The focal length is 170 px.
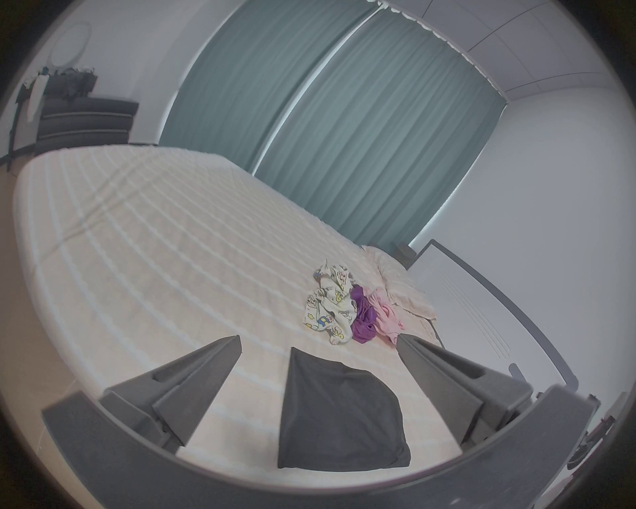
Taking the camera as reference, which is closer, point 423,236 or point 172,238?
point 172,238

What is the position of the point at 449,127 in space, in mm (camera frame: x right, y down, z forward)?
(1318, -1269, 1196)

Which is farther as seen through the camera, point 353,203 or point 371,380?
point 353,203

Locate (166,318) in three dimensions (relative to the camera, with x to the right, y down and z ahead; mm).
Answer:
(-269, 114, 235)

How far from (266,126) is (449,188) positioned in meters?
1.95

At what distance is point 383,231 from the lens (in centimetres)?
173.6

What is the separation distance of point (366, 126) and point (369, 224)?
958 mm

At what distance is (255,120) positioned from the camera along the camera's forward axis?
4.503 ft

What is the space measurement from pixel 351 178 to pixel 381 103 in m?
0.79

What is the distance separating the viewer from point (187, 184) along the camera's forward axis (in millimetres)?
608

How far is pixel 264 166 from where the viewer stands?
5.140ft

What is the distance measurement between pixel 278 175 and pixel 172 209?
4.339ft

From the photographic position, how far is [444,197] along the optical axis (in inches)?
58.76

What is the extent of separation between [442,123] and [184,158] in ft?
7.17

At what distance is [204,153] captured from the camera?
1.07 metres

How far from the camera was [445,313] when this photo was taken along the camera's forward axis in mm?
876

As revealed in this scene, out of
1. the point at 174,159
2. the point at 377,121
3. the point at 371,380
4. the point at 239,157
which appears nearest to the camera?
the point at 371,380

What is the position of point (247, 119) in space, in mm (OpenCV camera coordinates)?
(-689, -1348, 1368)

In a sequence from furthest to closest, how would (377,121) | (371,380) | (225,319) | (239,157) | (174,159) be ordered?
(239,157) > (377,121) > (174,159) > (371,380) > (225,319)

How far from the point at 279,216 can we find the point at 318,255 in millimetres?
323

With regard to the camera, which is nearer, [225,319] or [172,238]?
[225,319]

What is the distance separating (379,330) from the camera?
1.833 feet

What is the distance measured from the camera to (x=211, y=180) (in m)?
0.78
